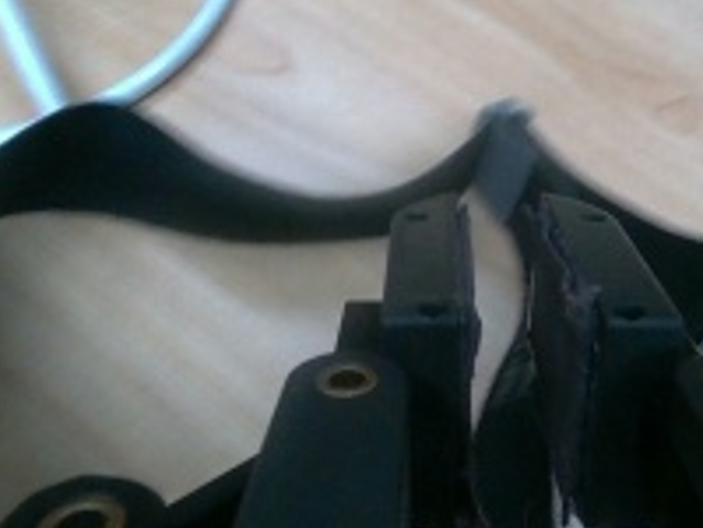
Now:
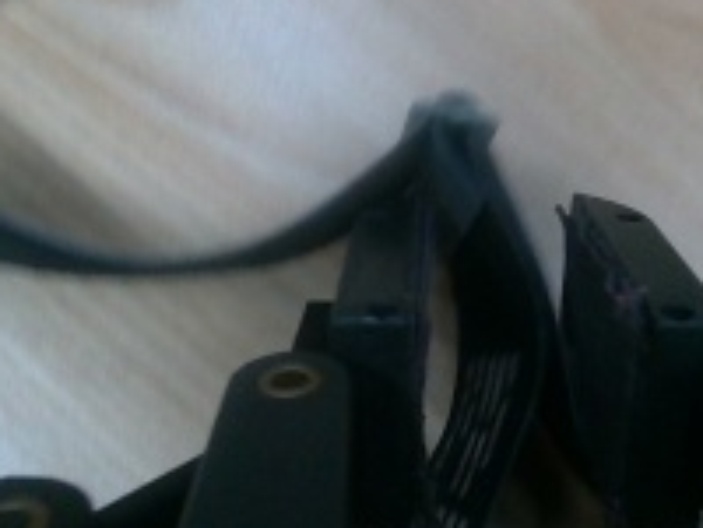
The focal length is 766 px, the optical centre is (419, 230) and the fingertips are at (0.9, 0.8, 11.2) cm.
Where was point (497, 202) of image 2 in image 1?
[544, 175]
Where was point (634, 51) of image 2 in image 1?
[602, 92]
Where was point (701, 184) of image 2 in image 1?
[659, 174]
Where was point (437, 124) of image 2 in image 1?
[499, 118]
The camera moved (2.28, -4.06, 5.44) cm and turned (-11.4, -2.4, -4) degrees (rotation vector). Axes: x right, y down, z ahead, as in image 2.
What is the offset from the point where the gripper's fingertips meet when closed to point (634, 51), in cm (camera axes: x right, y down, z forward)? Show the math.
Match in image 1: (602, 92)
Lens distortion: small
Corrected for the turn = (602, 92) rotated by (11.4, 2.4, 4) degrees = (663, -60)
Shift in y = -60 - 51 = -111 px
Pixels from centre = -60 - 230 = -290 px
Depth = (focal length × move down - pixels from centre × move ahead) / shift = (766 × (-4.06) - (-290) × 5.44) / (-111) = (-3109.96 - (-1577.6)) / (-111) = -1532.36 / (-111) = 13.8 cm
Right of the camera = (x - centre x) × depth / focal length = (634 - 419) × 13.8 / 766 = 3.9 cm
Down from the camera = (y - centre y) × depth / focal length = (51 - 230) × 13.8 / 766 = -3.2 cm
Offset = (right, down, depth) - fingertips = (3.9, -3.2, 13.8) - (0.9, 0.8, 11.2) = (3.0, -4.0, 2.6) cm
Between the fingers? no
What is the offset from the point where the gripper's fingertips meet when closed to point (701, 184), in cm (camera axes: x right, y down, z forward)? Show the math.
Match in image 1: (659, 174)
Lens distortion: small
Corrected for the turn = (659, 174) rotated by (11.4, 2.4, 4) degrees = (712, 34)
Shift in y = 34 - 184 = -150 px
Pixels from centre = 34 - 230 = -196 px
Depth = (focal length × move down - pixels from centre × move ahead) / shift = (766 × (-4.06) - (-196) × 5.44) / (-150) = (-3109.96 - (-1066.24)) / (-150) = -2043.72 / (-150) = 13.6 cm
Right of the camera = (x - centre x) × depth / focal length = (701 - 419) × 13.6 / 766 = 5.0 cm
Down from the camera = (y - centre y) × depth / focal length = (184 - 230) × 13.6 / 766 = -0.8 cm
Offset = (right, down, depth) - fingertips = (5.0, -0.8, 13.6) - (0.9, 0.8, 11.2) = (4.1, -1.6, 2.4) cm
Between the fingers? no
